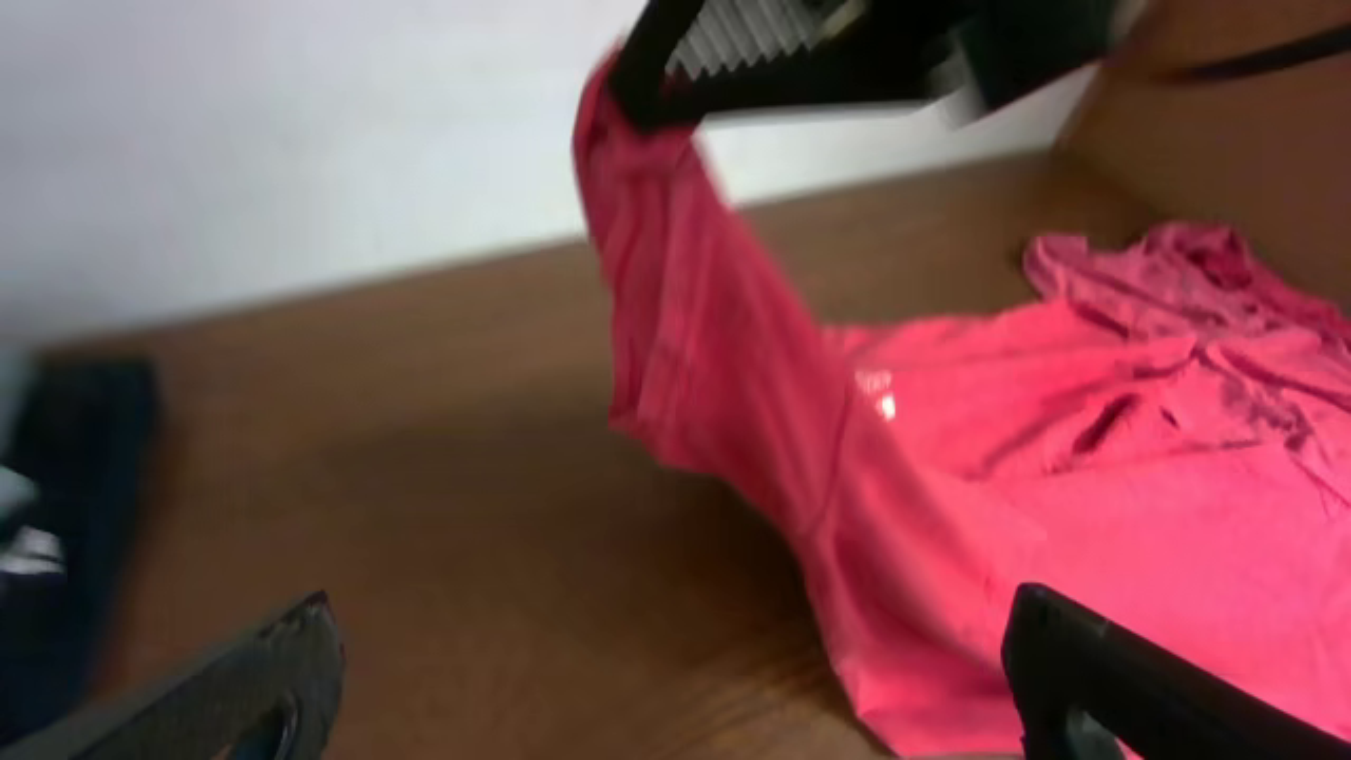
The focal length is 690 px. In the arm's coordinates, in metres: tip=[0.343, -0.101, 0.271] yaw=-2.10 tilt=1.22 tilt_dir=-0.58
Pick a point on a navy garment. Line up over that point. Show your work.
Navy garment: pixel (87, 421)
Spot straight below the gripper: below the picture
Gap right in the picture ≈ -0.281 m
Gap up in the picture ≈ 0.190 m
Picture right, in the arm's axes = (cos(yaw), sin(yaw)) = (cos(-2.10), sin(-2.10)) = (-0.505, -0.863)
Picture up, in the arm's axes = (-sin(yaw), cos(yaw)) = (0.863, -0.505)
Move = gap right × picture right + gap up × picture up = -0.281 × (-0.505, -0.863) + 0.190 × (0.863, -0.505) = (0.306, 0.147) m
New position = tip + move = (0.343, -0.101) + (0.306, 0.147) = (0.649, 0.046) m
Length of the move = √(0.306² + 0.147²) = 0.339 m
Lined up before the move (within 0.02 m)? 0.339 ≥ 0.02, so no
